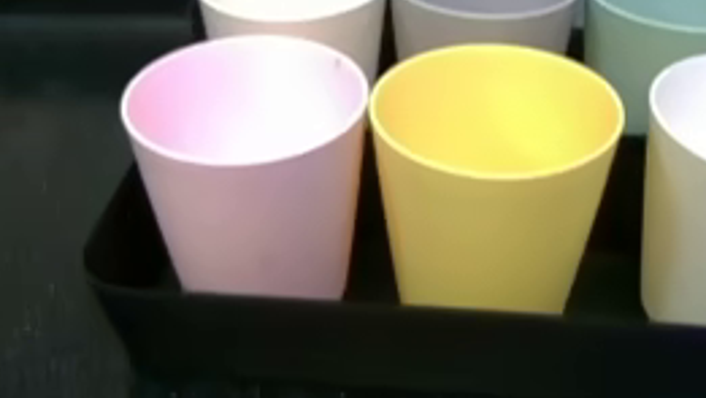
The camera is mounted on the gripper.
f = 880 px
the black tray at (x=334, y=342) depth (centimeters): 28.0
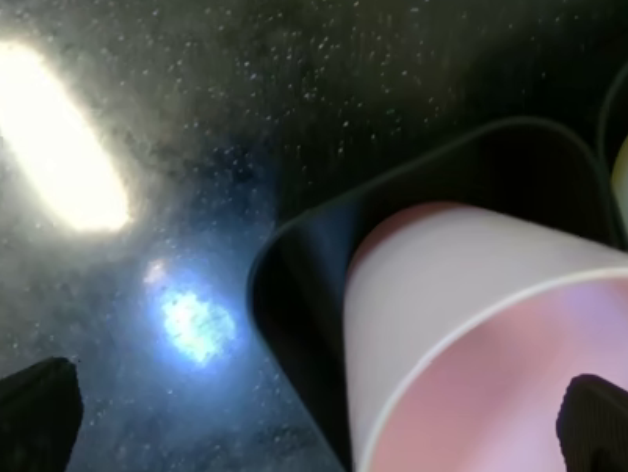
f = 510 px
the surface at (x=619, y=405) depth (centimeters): 7.4
